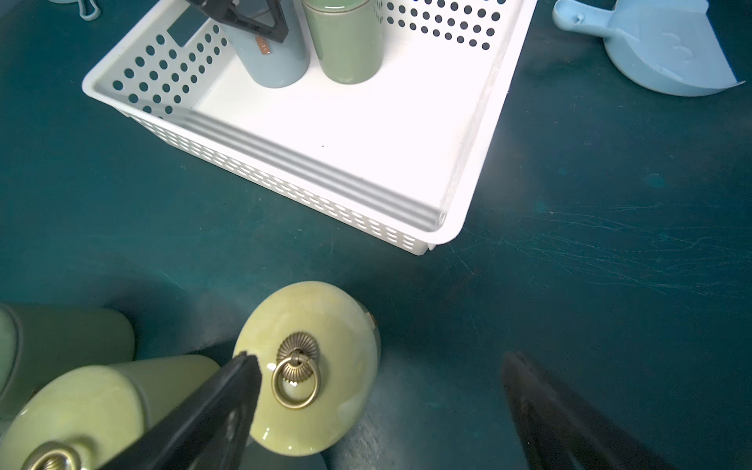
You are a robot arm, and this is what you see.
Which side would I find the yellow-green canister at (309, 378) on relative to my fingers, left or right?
Left
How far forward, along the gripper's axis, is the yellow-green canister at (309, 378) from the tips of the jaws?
Approximately 3 cm
